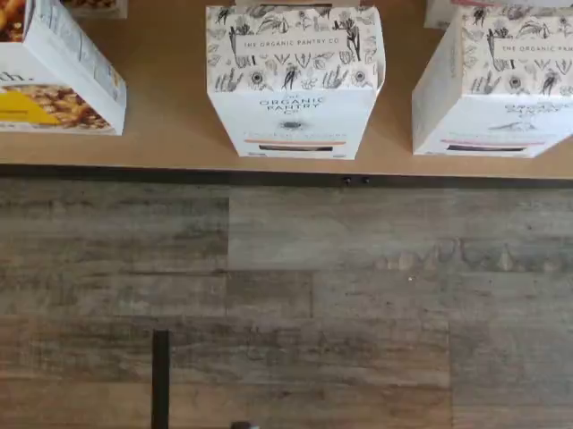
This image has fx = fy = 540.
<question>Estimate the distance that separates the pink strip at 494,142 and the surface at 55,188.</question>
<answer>approximately 480 mm</answer>
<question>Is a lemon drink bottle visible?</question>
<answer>no</answer>
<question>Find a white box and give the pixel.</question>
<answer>291,80</answer>
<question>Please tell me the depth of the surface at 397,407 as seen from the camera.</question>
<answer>approximately 586 mm</answer>
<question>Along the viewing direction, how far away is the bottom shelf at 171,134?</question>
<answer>approximately 560 mm</answer>
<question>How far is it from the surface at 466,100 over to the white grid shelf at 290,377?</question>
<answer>The camera can't see the white grid shelf from here.</answer>
